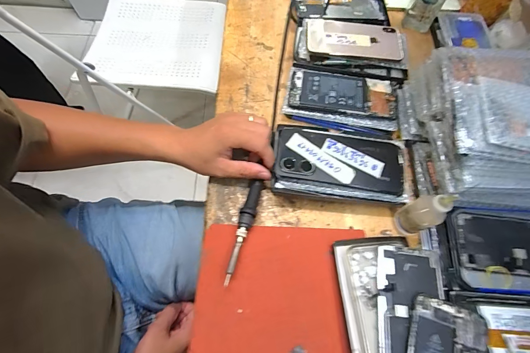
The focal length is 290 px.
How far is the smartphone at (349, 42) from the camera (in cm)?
47.4
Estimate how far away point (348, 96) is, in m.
0.44
